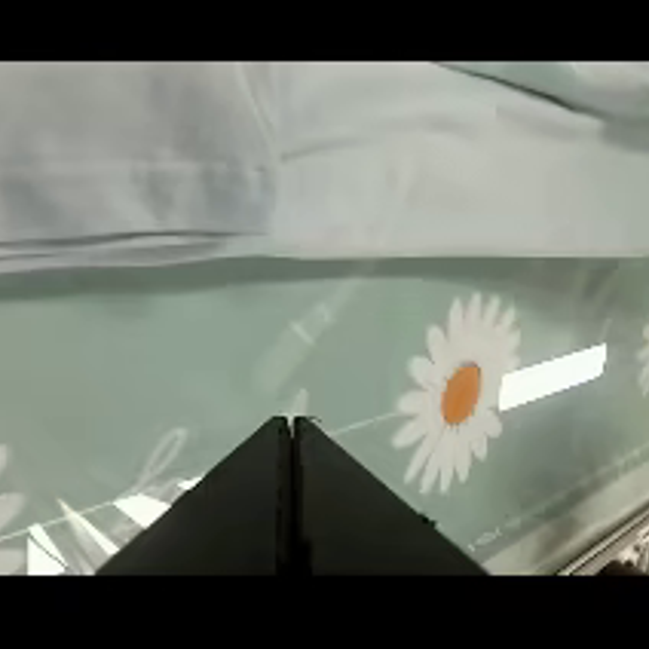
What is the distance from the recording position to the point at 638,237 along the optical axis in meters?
0.56

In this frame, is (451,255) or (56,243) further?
(451,255)

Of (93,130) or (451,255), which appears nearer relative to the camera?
(93,130)

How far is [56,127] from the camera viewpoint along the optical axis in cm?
22.4

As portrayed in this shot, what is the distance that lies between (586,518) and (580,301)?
209 mm

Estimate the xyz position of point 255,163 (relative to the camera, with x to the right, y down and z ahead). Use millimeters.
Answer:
(-27, -62, 283)

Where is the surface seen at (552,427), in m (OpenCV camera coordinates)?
(0.162, 0.073, 0.529)

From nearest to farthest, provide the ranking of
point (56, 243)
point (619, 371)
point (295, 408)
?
point (56, 243), point (295, 408), point (619, 371)

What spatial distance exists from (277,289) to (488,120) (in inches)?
6.38

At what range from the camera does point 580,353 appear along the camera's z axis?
0.53 m

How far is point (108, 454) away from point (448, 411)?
0.716ft

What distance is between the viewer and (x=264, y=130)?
0.28 m

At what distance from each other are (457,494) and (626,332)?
0.23m

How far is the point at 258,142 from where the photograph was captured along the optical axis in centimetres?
28.2

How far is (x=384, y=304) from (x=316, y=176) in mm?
80

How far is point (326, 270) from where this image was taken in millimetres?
325

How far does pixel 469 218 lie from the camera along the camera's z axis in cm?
39.6

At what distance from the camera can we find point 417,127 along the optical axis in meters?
0.35

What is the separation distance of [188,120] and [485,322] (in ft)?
0.77

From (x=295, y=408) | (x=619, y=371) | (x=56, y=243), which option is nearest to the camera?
(x=56, y=243)

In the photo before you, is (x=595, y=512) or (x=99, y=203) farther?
(x=595, y=512)

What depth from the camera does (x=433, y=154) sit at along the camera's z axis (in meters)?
0.36

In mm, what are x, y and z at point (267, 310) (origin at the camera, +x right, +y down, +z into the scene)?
(-23, -6, 304)
